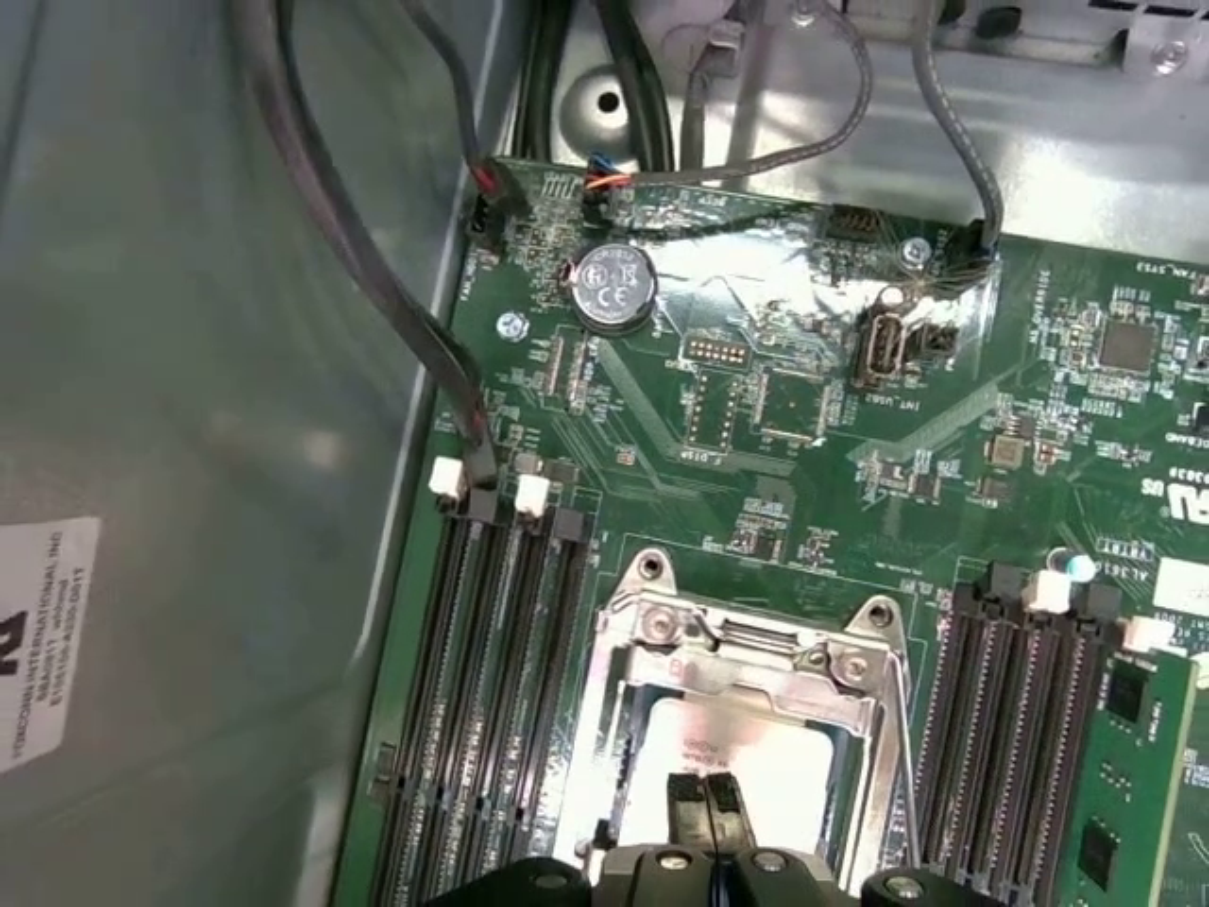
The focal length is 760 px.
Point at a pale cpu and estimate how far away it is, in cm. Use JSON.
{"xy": [756, 739], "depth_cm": 17.2}
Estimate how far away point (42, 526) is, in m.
0.085
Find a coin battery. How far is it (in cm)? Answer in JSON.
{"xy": [614, 284], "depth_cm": 18.3}
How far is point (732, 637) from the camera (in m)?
0.175
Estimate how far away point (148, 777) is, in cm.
11.3
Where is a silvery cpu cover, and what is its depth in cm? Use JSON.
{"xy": [643, 652], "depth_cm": 17.7}
